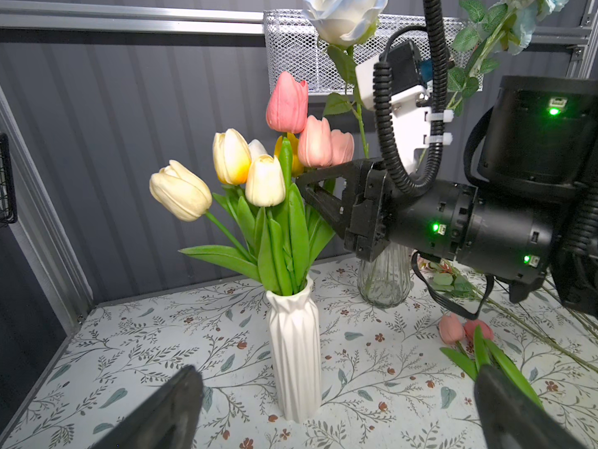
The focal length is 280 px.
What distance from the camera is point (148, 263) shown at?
0.63m

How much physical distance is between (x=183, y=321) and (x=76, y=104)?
38.1cm

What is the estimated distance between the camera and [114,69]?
1.615 feet

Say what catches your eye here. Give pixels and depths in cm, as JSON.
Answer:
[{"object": "white ribbed vase", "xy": [294, 350], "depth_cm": 31.0}]

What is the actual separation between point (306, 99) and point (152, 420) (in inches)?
9.07

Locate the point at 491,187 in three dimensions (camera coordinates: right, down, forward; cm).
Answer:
(13.0, -2.3, 17.1)

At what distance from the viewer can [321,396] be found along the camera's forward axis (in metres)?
0.39

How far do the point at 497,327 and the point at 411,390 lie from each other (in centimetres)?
20.2

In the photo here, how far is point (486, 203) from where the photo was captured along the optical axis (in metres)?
0.17

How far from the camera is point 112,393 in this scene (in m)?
0.44

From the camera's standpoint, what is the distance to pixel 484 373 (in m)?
0.08

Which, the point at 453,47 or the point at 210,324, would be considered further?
the point at 210,324

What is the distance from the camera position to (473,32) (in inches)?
15.63

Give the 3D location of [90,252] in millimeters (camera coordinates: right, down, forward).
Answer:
(-397, 50, 602)

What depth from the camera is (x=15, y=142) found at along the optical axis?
497mm

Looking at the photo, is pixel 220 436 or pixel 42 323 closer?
pixel 220 436

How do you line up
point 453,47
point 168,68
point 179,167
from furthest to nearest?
point 168,68 → point 453,47 → point 179,167

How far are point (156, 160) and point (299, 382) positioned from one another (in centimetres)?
44.6
